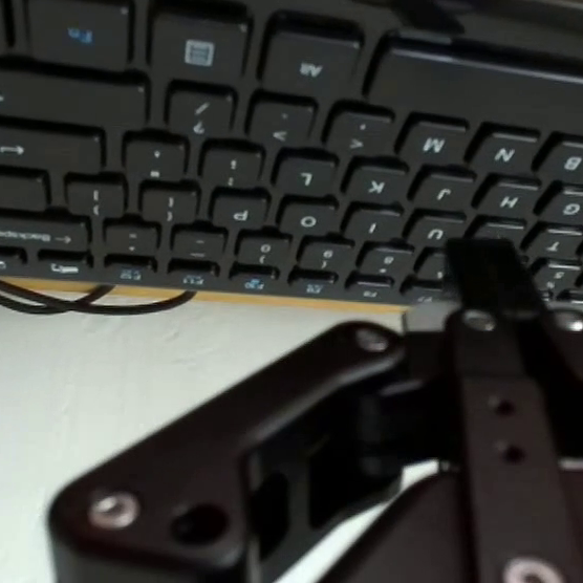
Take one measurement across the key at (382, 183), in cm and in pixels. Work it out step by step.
Physical size ~ 1.5 cm
Opposite edges: (349, 181), (406, 186)
Size in the image = sqrt((406 - 349)**2 + (186 - 181)**2) = 57 px
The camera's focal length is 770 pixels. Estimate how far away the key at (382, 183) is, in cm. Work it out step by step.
Depth = focal length * physical size / size in the image = 770 * 1.5 / 57 = 20.3 cm
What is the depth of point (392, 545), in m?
0.08
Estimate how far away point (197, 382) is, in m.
0.35
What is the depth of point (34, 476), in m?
0.32
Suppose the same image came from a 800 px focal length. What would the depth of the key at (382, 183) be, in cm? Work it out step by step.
Depth = focal length * physical size / size in the image = 800 * 1.5 / 57 = 21.1 cm
